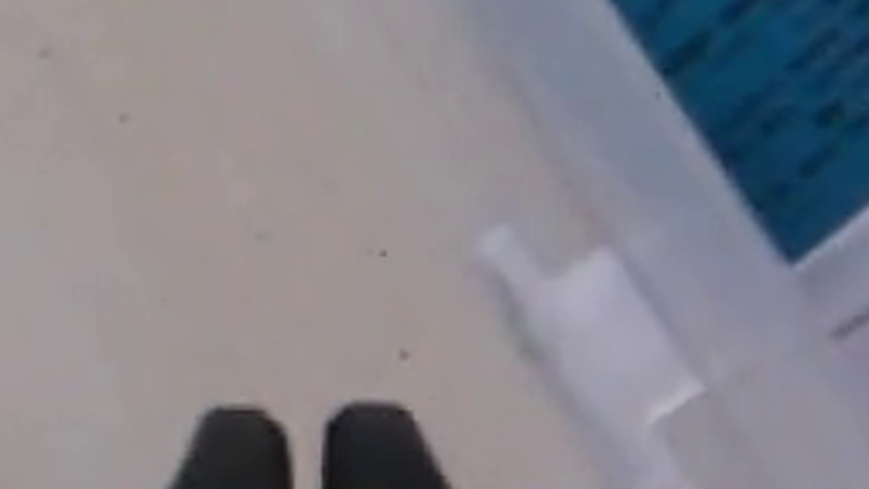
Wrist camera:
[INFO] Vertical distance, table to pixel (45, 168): 0.0 cm
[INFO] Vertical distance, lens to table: 33.4 cm
